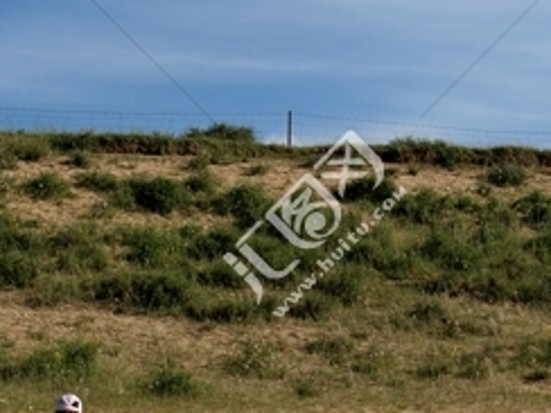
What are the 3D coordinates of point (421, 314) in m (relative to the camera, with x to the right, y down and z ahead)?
(2.67, 1.99, 25.51)

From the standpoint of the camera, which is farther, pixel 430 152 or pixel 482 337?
pixel 430 152

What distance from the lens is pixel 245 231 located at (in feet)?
99.0

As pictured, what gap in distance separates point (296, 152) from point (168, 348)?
44.2ft

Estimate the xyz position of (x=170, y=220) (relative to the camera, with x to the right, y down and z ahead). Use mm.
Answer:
(-2311, 300, 30871)

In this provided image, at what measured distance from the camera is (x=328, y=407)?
19.6m

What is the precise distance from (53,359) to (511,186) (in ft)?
53.8

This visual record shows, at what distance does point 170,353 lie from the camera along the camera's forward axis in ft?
75.8

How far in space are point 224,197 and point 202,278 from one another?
4.78 m

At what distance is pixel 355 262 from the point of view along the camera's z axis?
28.1 m

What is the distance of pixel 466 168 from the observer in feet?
116

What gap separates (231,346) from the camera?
23612 mm

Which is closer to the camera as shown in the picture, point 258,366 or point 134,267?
point 258,366

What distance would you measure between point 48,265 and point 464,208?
9992mm

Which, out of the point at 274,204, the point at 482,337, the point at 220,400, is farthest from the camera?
the point at 274,204

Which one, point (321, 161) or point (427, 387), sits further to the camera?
point (321, 161)

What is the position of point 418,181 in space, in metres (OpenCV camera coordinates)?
(3.52, -0.61, 34.27)

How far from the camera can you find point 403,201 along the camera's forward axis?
32185 mm

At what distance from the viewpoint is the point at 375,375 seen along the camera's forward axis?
72.4ft

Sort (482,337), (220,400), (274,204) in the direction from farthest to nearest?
(274,204), (482,337), (220,400)

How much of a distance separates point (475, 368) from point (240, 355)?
384 cm

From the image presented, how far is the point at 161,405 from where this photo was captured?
1930cm

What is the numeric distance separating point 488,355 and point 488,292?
4.05 metres
